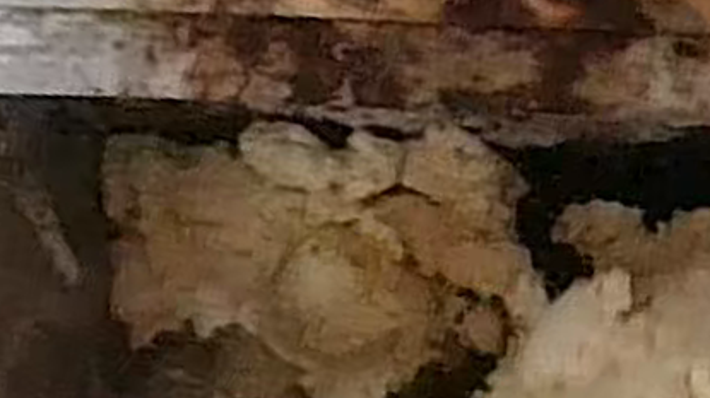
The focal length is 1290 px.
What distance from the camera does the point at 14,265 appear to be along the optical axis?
21.32 inches

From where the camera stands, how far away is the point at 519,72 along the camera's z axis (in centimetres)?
44.9

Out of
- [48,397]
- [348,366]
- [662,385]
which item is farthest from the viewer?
[348,366]

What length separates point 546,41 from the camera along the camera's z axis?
454mm

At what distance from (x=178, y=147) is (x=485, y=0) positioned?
0.22 meters

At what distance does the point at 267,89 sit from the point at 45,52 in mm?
81

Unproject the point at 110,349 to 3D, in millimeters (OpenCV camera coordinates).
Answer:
(-128, 79, 675)

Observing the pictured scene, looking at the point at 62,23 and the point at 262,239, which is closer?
the point at 62,23

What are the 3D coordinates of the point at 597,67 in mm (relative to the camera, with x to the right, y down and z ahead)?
(84, -46, 447)

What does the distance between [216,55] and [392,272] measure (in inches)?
7.78

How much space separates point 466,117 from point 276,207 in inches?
3.98

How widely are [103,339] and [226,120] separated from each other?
138 millimetres

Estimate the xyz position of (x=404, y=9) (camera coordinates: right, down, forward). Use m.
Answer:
(0.018, -0.067, 0.458)

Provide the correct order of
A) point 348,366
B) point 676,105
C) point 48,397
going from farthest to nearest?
point 348,366, point 48,397, point 676,105

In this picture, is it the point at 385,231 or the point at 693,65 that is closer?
the point at 693,65

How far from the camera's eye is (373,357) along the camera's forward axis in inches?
25.71

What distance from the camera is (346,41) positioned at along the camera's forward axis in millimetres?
461

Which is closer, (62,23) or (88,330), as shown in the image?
(62,23)

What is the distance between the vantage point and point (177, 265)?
2.137ft

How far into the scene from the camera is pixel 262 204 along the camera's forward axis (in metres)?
0.62

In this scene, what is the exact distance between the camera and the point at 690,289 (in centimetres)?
55.2

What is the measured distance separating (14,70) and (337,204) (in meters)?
0.20

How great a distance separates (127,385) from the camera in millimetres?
709
